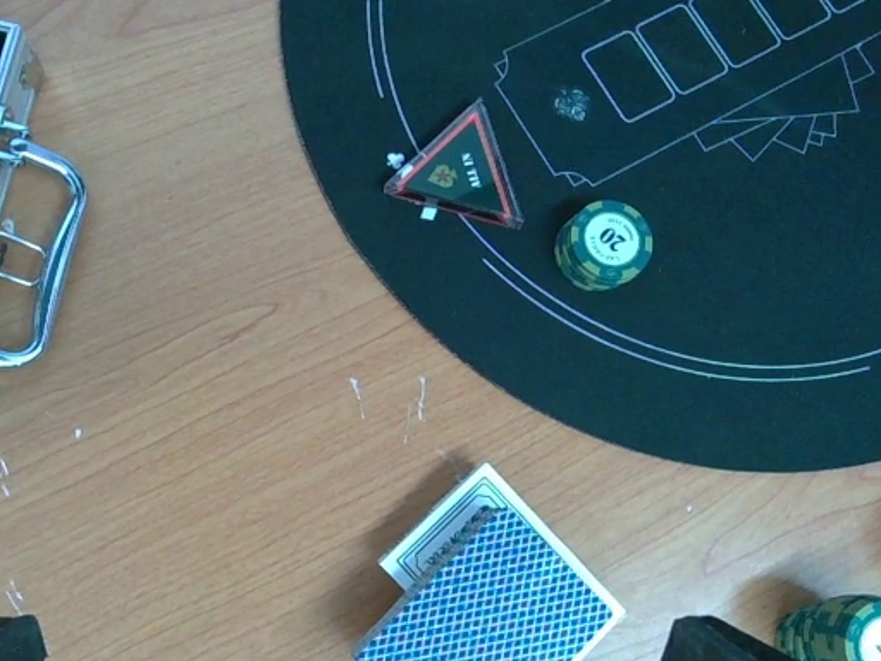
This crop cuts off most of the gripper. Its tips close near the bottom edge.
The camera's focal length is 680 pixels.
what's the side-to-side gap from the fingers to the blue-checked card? right: 5.9 cm
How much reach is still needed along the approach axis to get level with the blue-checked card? 14.1 cm
